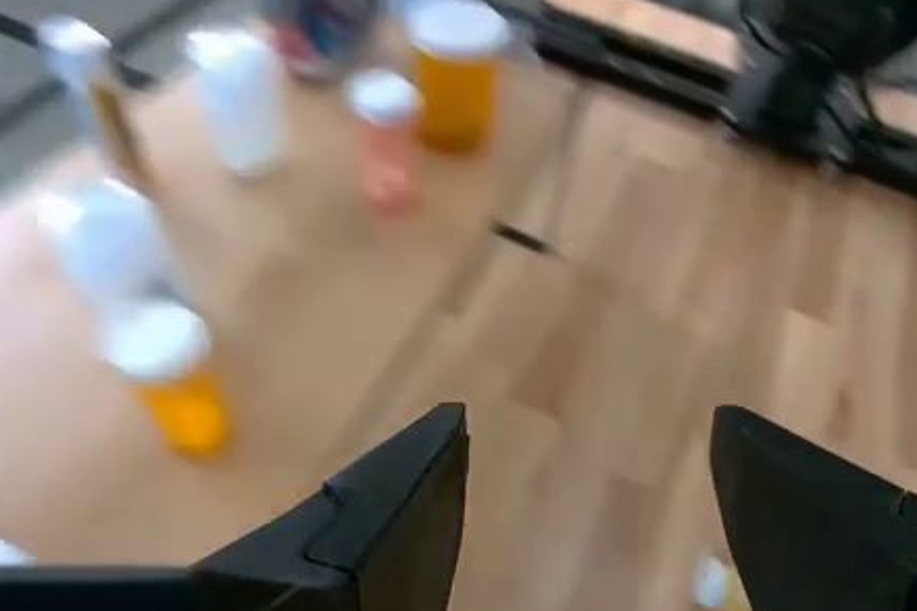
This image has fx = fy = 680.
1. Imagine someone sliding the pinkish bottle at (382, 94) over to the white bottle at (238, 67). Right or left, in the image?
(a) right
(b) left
b
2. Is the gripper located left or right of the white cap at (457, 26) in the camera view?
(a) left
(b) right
b
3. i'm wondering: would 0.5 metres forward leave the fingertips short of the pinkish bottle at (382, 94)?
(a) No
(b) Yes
a
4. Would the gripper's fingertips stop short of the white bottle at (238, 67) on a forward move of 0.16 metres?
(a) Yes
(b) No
a
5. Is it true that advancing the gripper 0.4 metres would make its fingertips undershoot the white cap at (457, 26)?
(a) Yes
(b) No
b
